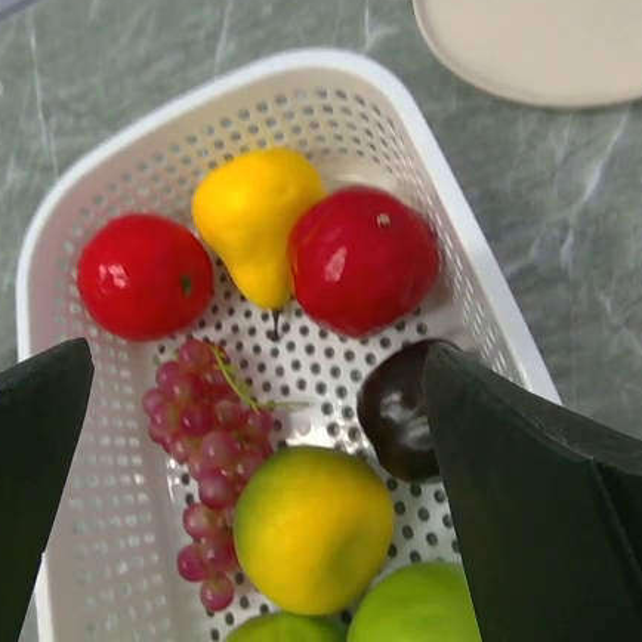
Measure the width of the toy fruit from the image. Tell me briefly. roughly 7.1 cm
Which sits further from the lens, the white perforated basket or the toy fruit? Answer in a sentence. The white perforated basket is further away.
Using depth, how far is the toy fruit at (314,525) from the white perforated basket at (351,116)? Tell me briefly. Around 21.1 cm.
